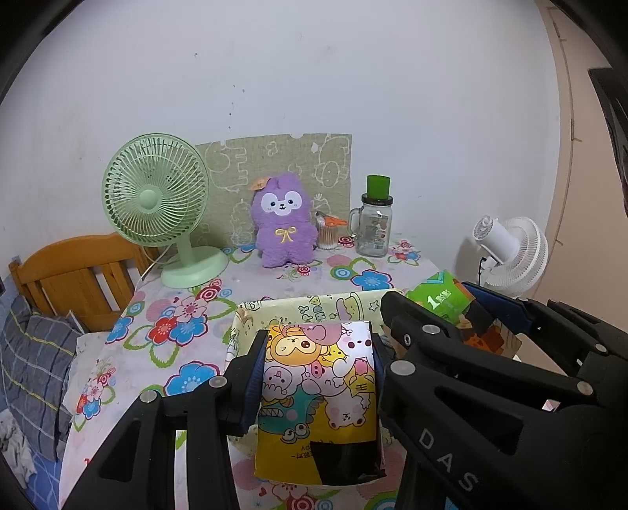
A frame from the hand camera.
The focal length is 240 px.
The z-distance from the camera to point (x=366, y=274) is 49.4 cm.
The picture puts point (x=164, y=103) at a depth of 39.2 cm.
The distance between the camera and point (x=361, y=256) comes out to 56.2 cm.
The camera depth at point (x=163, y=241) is 38.9 cm.
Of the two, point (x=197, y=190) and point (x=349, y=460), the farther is point (x=197, y=190).
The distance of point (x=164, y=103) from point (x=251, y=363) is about 65.1 cm.
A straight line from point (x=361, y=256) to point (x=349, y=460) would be 51.6 cm long.
